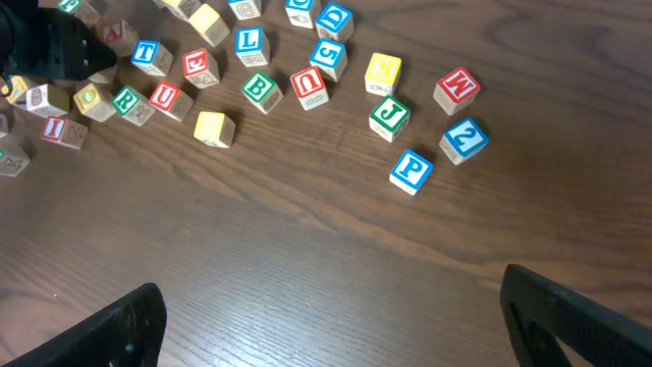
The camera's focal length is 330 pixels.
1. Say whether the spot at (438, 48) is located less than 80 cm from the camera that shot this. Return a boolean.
true
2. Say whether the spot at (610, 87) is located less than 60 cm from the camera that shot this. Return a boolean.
true
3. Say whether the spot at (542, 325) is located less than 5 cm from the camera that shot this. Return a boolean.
false
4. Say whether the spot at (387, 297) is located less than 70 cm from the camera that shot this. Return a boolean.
true
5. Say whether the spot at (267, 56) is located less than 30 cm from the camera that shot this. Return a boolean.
false
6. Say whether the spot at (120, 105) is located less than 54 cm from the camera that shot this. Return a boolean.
true
